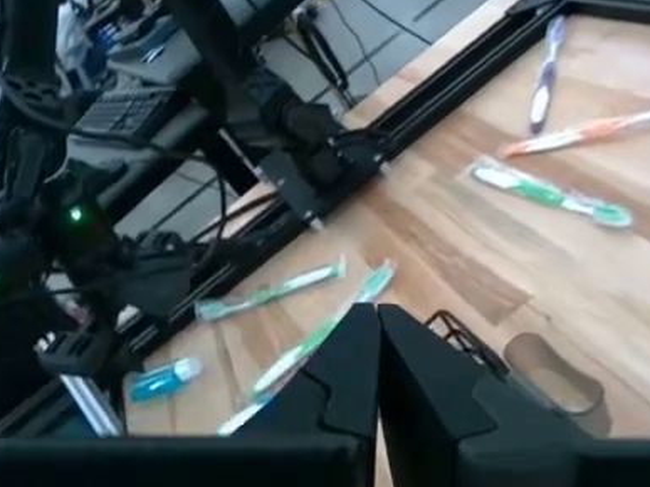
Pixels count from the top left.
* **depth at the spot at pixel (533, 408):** 0.07m
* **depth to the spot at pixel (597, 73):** 0.58m
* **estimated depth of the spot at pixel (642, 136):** 0.49m
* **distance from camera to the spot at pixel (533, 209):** 0.50m
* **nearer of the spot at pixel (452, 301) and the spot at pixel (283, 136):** the spot at pixel (452, 301)
